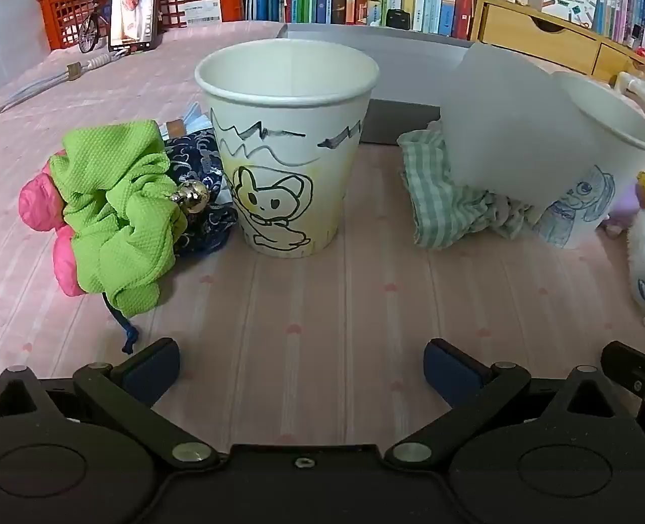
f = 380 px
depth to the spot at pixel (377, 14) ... 506 mm.
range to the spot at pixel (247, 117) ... 120 mm.
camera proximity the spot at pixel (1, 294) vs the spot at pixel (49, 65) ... The spot at pixel (1, 294).
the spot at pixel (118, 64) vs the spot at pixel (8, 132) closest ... The spot at pixel (8, 132).
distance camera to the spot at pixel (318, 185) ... 148 mm.
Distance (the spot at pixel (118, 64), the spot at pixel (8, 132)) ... 174 mm.
